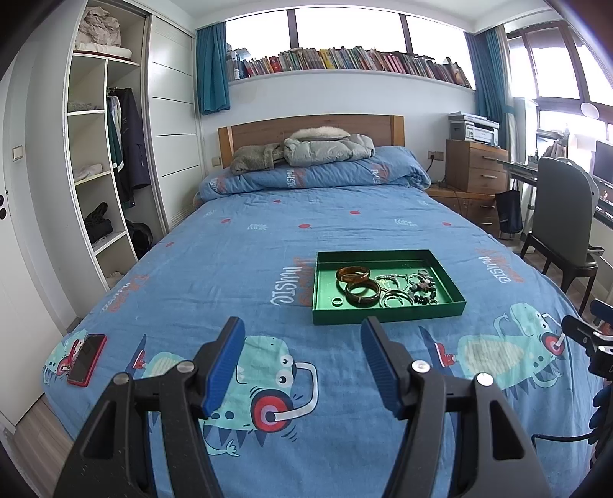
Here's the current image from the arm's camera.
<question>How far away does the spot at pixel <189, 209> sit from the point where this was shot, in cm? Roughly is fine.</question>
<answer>around 172 centimetres</answer>
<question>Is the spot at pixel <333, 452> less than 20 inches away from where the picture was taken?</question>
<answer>yes</answer>
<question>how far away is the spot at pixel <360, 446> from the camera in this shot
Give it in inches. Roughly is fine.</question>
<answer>around 9 inches</answer>
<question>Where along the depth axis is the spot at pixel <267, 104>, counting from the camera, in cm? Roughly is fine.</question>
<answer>around 166 centimetres</answer>
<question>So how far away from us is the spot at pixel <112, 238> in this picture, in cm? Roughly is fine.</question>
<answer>around 101 centimetres</answer>
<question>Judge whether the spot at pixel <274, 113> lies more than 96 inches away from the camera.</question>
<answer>no</answer>
